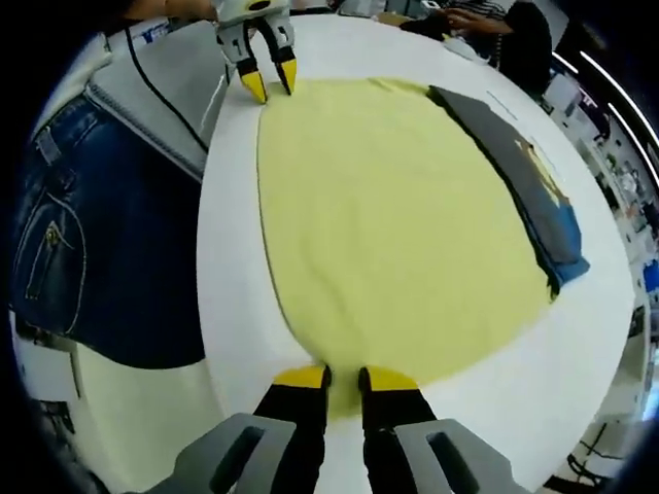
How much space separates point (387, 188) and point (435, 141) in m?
0.096

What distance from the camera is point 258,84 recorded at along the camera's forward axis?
183 millimetres

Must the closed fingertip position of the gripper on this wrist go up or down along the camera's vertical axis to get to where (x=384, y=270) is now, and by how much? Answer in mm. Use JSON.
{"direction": "up", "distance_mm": 50}

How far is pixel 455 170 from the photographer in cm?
17.4

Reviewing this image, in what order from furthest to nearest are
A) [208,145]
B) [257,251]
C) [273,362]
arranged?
[208,145] > [257,251] > [273,362]

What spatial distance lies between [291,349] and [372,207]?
109 mm

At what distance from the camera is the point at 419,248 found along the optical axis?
14.5 centimetres

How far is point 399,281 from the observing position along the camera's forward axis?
0.447 ft

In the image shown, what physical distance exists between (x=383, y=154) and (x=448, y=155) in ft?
0.235

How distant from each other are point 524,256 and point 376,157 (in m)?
0.164

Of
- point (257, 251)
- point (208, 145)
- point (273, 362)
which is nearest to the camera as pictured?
point (273, 362)

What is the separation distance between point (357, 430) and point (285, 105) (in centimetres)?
30.5

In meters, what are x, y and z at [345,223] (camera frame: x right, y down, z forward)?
(0.003, -0.026, 0.148)

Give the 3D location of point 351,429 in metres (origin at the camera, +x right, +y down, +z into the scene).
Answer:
(0.007, 0.101, 0.104)

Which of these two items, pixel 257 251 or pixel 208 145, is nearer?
pixel 257 251

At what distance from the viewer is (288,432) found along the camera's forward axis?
0.051 meters

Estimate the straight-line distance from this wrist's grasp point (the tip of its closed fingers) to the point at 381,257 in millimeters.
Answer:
62

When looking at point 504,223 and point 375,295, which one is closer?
point 375,295

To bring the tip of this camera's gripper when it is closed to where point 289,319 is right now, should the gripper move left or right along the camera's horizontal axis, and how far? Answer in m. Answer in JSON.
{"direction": "left", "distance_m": 0.042}

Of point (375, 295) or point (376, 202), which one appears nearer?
point (375, 295)

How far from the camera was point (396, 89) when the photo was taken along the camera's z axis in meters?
0.225

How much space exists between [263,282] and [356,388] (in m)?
0.086

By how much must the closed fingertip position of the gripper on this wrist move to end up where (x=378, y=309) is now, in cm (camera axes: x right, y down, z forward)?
(1.2, -2.7, 0.2)

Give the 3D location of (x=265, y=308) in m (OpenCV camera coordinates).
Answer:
(-0.046, 0.028, 0.126)

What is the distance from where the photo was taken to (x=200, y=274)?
0.429 ft

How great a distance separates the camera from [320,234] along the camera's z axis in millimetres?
144

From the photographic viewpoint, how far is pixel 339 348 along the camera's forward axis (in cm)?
12.1
